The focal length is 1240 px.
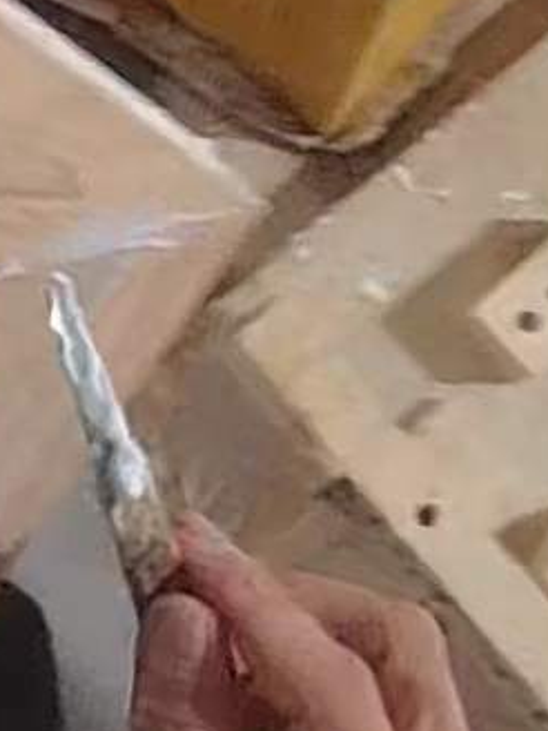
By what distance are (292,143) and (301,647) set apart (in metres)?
0.40

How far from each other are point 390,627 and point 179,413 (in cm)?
30.0

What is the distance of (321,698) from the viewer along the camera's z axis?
238 millimetres

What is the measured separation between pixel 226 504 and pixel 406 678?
301 mm

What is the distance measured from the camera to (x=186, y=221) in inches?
9.22

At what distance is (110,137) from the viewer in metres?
0.22

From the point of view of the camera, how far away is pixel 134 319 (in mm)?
239

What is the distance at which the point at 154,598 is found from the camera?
0.24 m

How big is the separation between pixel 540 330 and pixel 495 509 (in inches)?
3.13

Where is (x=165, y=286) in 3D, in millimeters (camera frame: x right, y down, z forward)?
(-21, -15, 239)

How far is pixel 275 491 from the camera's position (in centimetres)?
55.7

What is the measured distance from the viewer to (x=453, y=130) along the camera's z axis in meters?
0.60

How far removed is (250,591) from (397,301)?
0.35 meters

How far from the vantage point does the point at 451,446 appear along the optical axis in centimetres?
56.2

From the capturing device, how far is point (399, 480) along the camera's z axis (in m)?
0.51

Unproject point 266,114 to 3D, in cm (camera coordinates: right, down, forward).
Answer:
(-0.4, -12.5, 61.3)

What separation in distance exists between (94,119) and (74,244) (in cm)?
2.4

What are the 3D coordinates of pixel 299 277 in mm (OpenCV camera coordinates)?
(11, -41, 573)
